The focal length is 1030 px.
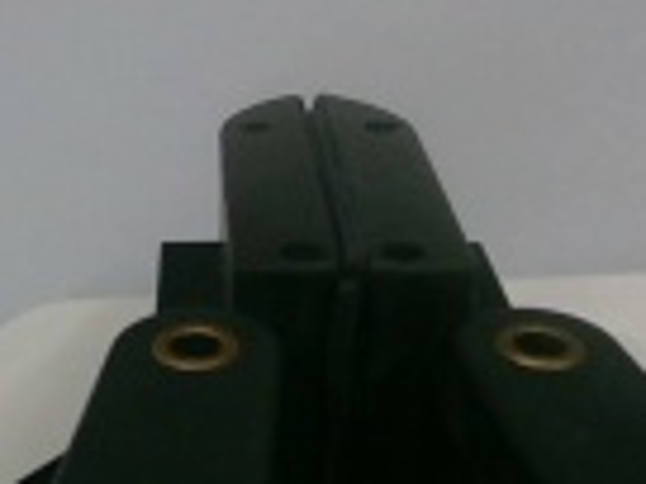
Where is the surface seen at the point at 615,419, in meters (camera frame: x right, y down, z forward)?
(0.019, 0.011, 0.068)

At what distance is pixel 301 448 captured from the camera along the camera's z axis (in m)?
0.081

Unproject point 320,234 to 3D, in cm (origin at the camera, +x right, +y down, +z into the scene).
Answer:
(0.0, -0.1, 8.2)

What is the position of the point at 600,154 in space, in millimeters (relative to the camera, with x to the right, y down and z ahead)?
(51, -16, 197)

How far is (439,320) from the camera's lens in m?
0.080

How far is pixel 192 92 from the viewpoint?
0.671ft

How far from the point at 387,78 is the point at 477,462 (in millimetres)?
143

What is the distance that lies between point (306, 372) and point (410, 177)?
22 millimetres

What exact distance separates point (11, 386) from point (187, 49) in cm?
9.4

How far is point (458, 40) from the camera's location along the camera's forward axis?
0.211 metres

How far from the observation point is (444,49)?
8.26 inches

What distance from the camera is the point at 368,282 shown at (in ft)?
0.259

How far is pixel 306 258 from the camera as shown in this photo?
8.1cm

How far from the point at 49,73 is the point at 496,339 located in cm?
15.4

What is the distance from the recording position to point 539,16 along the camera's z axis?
21.5cm

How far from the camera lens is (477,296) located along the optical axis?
0.273 ft
